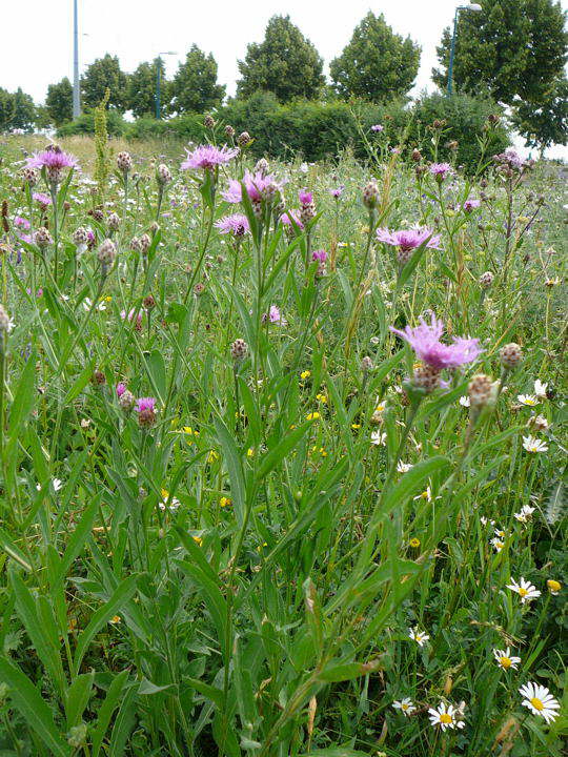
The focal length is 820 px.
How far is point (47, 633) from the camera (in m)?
0.68
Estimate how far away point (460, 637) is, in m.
0.73
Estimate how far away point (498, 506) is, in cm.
77.8
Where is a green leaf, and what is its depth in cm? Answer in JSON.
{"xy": [104, 616], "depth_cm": 68.0}
